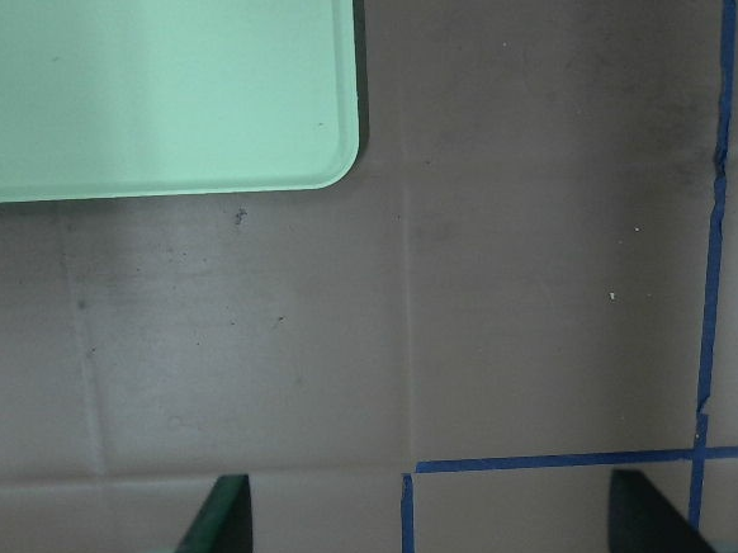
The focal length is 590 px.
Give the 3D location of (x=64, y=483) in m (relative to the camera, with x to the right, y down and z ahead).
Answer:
(-0.245, 0.167, 0.478)

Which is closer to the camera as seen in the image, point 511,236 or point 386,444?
point 511,236

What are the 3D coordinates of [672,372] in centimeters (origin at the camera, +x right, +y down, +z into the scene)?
(24.2, 7.6, 46.3)

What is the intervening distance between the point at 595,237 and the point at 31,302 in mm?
427

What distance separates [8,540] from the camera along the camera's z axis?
1.600 feet

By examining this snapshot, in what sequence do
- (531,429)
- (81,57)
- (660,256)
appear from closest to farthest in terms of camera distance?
(81,57) → (660,256) → (531,429)

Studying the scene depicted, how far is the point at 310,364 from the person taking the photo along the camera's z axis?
459mm

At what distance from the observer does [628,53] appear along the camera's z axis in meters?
0.41

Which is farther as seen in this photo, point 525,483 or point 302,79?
point 525,483

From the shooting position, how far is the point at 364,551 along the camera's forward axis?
493 millimetres

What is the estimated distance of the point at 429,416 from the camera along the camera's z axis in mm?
469

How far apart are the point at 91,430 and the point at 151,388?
0.06 meters

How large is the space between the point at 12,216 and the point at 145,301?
0.367 ft

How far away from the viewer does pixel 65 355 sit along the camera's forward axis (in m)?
0.46

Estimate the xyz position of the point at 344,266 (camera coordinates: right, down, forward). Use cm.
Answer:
(-1.9, -0.7, 44.4)

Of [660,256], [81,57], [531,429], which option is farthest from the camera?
[531,429]

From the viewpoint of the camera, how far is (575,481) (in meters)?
0.48

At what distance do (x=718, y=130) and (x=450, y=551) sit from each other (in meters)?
0.39

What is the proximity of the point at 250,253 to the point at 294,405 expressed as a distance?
0.411ft

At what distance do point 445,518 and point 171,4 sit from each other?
0.44 meters

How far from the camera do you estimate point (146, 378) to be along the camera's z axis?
46.0 cm

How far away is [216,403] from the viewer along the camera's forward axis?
0.47 metres

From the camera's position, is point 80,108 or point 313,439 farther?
point 313,439
